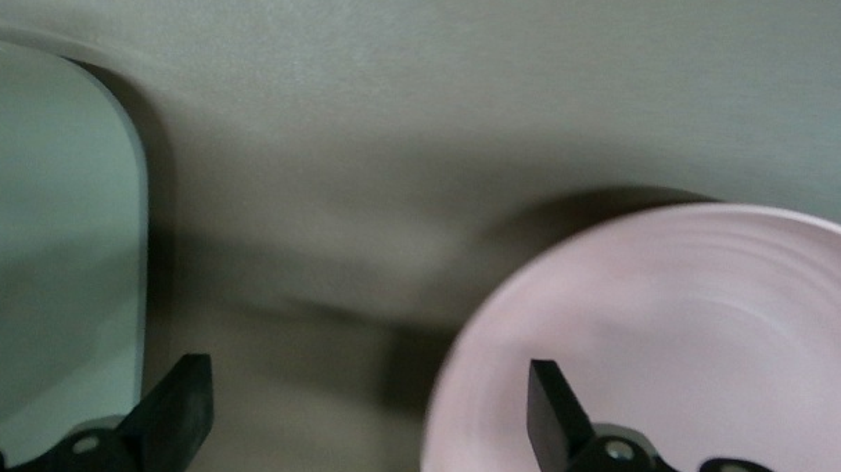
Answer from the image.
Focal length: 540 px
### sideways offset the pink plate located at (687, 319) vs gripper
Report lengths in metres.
In the left-right direction, the pink plate located at (687, 319) is displaced from the claw by 0.119 m right.

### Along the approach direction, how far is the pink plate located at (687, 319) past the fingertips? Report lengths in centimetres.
The fingertips would draw level with the pink plate located at (687, 319) after a forward move of 4.1 cm.

